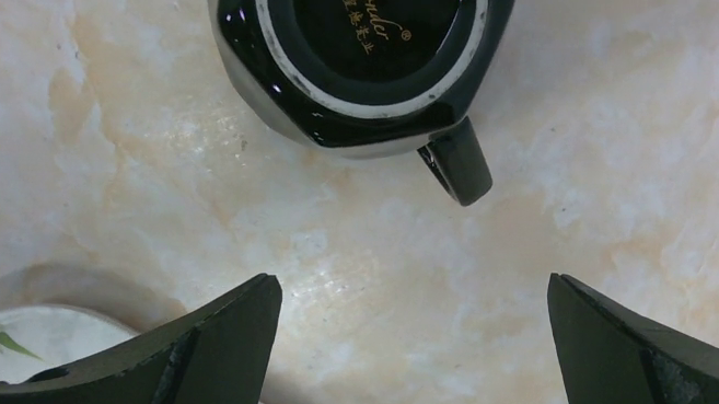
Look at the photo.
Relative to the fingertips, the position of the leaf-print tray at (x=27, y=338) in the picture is lower.
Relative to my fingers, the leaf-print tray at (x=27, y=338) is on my left.
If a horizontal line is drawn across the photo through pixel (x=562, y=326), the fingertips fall above it.
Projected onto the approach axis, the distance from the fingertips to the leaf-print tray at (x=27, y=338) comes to 0.6 in.
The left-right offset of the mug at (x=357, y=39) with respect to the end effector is 0.4 in left.
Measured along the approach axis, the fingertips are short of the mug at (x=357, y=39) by 0.5 in.
